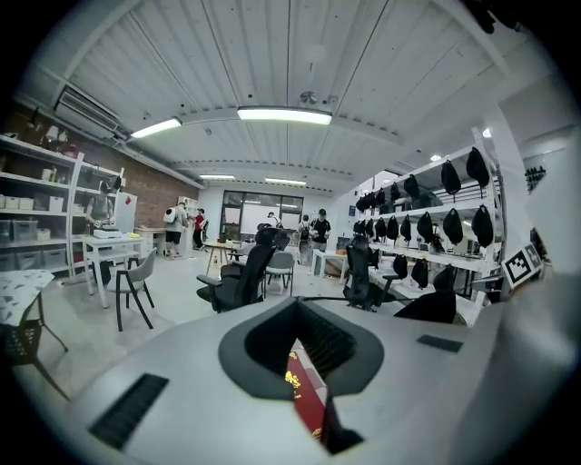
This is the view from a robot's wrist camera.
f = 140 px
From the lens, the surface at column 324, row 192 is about 4.8 metres away.
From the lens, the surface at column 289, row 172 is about 3.7 metres away.
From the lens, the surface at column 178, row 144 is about 2.4 metres away.
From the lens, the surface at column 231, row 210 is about 4.6 metres away.
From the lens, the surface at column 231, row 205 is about 4.6 metres away.
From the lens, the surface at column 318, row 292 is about 2.4 metres away.
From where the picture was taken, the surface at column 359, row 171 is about 3.4 metres away.
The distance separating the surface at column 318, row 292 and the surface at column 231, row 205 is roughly 4.0 metres.
